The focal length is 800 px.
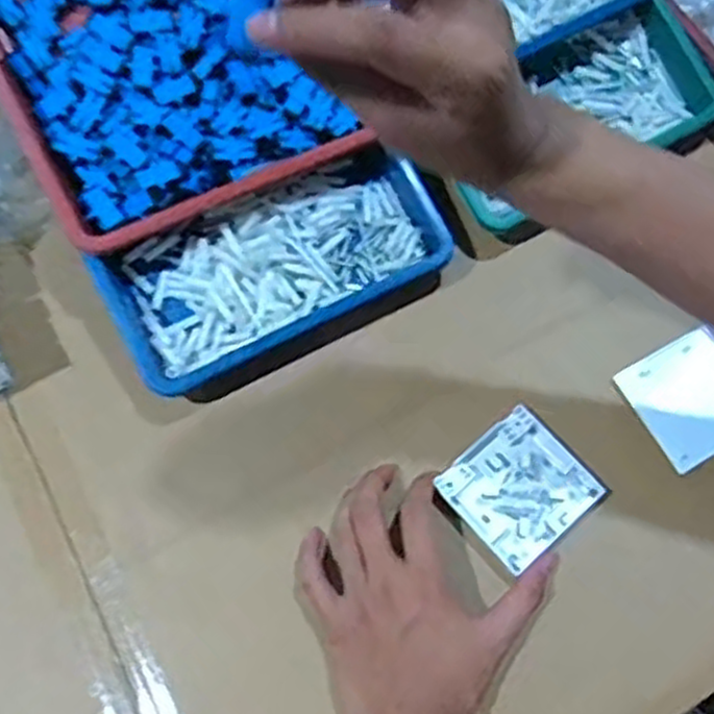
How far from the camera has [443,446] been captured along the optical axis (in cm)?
60.2

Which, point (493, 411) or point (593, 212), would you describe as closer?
point (593, 212)

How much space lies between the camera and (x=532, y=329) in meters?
0.590

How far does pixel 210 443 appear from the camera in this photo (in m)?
0.604

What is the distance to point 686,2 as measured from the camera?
0.644 meters

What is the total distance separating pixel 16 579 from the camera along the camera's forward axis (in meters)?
0.570

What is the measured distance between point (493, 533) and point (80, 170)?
14.77 inches

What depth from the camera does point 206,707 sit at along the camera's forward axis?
0.528 meters

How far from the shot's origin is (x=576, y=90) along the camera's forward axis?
63.7cm

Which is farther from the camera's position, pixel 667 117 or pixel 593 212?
pixel 667 117

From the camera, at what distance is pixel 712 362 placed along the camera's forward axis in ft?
1.823

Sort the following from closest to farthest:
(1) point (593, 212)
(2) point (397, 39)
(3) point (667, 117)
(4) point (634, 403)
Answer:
(2) point (397, 39), (1) point (593, 212), (4) point (634, 403), (3) point (667, 117)

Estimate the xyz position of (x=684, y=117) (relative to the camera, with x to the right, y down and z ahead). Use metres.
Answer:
(0.273, -0.201, 0.630)

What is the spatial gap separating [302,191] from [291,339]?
0.380 ft

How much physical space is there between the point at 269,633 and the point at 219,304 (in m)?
0.230

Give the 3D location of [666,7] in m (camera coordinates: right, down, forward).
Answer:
(0.253, -0.285, 0.617)

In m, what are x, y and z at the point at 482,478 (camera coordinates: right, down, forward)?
(0.089, 0.085, 0.550)

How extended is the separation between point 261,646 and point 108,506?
0.144m

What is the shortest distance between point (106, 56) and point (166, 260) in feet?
0.473

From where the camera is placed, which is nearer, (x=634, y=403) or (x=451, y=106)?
(x=451, y=106)

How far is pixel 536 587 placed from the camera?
0.510 meters

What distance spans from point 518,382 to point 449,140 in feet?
0.959

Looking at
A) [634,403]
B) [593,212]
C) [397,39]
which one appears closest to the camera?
[397,39]
